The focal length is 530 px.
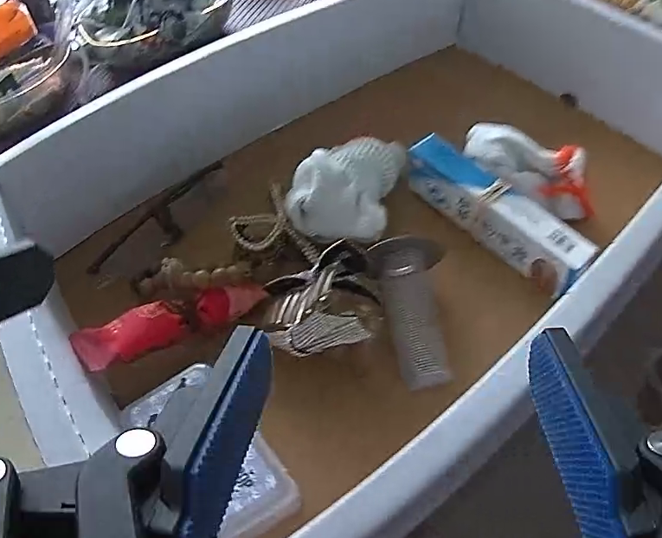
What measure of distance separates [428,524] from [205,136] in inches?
12.55

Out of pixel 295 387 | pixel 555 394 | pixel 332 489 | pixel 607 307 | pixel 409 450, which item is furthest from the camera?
pixel 295 387

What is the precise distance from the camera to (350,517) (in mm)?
165

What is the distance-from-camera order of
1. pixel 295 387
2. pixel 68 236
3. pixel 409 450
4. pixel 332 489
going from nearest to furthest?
pixel 409 450 → pixel 332 489 → pixel 295 387 → pixel 68 236

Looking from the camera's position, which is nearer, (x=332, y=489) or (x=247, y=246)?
(x=332, y=489)

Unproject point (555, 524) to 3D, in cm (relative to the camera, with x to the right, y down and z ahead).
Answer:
(11.2, 13.9, 24.1)

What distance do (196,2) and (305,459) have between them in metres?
0.655

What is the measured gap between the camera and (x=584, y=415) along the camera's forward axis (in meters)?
0.084

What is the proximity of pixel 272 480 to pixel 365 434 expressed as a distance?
6.5cm

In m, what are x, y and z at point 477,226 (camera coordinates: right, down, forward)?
(0.096, -0.027, 0.343)

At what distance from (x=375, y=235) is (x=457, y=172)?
0.067m

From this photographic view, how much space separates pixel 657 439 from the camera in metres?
0.074

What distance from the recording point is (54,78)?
0.616m

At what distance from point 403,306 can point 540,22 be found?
31.1 centimetres

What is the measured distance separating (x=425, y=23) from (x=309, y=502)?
43.2 cm

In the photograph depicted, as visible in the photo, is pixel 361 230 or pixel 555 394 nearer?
pixel 555 394

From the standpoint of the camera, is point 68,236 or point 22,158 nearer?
point 22,158

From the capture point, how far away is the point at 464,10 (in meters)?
0.488

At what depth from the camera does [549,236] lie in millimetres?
299

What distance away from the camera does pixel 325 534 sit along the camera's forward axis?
0.162 meters

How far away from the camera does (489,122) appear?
437 millimetres

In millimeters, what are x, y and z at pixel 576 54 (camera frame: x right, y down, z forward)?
(216, -187, 408)

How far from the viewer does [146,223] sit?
366 millimetres
